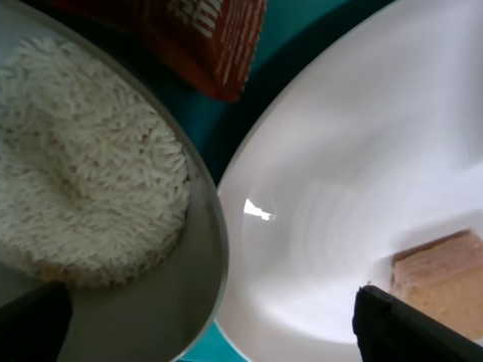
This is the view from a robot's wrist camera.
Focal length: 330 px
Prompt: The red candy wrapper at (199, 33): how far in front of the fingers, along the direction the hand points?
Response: about 2 cm

